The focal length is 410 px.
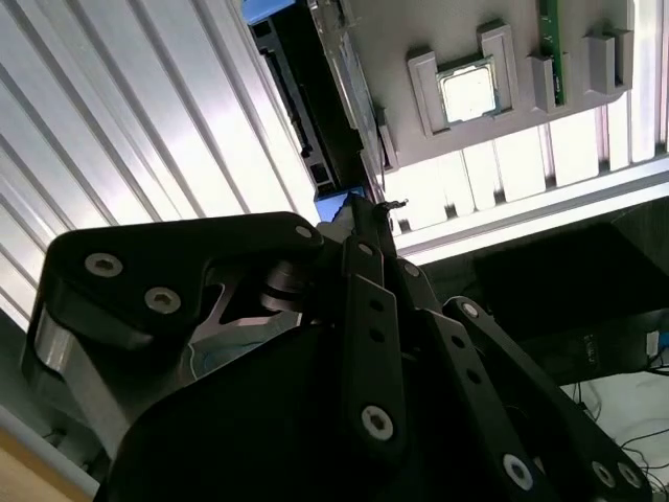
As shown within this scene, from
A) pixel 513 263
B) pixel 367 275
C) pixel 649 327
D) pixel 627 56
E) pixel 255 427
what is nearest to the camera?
pixel 255 427

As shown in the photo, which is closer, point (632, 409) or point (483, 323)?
point (483, 323)

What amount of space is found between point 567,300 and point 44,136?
1117 millimetres

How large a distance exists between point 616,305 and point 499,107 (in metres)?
0.922

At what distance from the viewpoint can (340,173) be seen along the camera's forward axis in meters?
0.164

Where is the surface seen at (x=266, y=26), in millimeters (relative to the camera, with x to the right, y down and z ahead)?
(-22, -74, 138)

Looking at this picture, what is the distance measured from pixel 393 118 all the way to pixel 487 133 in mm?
69

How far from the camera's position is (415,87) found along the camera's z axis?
0.275 m

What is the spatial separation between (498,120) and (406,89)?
0.220 feet

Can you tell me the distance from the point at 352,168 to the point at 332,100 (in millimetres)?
27

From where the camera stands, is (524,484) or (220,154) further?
(220,154)

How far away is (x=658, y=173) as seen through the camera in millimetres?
314

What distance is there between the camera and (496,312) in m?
1.123

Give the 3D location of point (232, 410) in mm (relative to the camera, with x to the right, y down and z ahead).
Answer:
(-16, 25, 64)

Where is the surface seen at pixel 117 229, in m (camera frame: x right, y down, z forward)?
(-0.043, -0.004, 0.082)

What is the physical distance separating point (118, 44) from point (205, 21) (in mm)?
65

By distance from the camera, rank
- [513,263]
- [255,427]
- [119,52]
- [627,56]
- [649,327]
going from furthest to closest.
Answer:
[513,263], [649,327], [119,52], [627,56], [255,427]

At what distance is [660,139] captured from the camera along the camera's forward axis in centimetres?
30.1

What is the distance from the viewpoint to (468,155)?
0.314 m

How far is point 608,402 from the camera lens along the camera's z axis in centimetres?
161.7

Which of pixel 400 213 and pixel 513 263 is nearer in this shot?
pixel 400 213

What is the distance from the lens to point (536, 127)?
0.983 ft

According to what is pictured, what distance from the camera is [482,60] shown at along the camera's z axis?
263 millimetres
